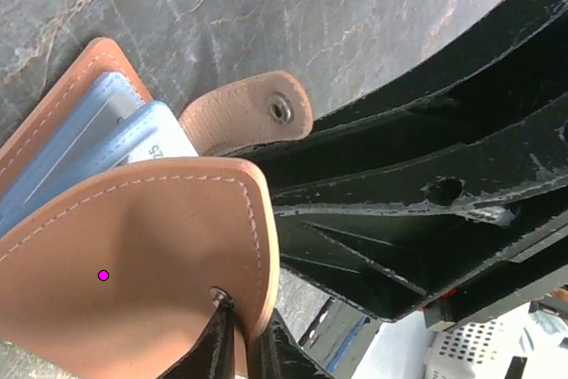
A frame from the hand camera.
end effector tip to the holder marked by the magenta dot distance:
2 inches
